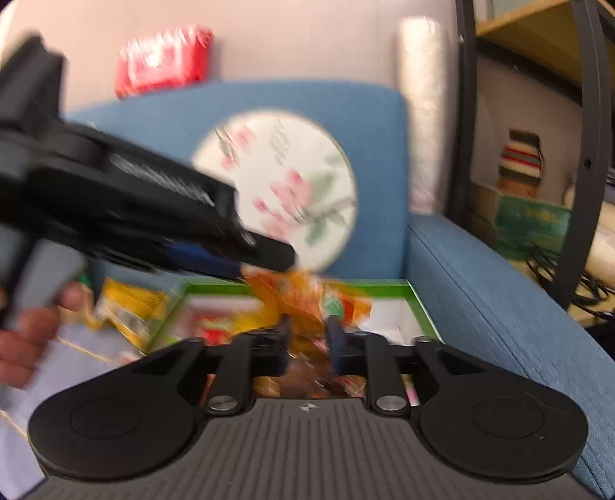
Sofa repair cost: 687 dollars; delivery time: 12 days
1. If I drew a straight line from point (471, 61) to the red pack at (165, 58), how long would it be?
47.6 cm
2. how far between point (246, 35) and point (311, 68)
12.6 cm
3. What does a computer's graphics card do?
It processes and renders images for display on a screen.
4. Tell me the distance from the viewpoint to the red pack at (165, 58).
32.1 cm
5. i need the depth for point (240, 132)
29.9 cm
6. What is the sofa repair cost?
687 dollars
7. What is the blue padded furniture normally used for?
Sitting on
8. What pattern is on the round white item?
Pink flowers with green leaves
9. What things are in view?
Black gripper, blue sofa, round cushion, box of packets, shelf, a hand
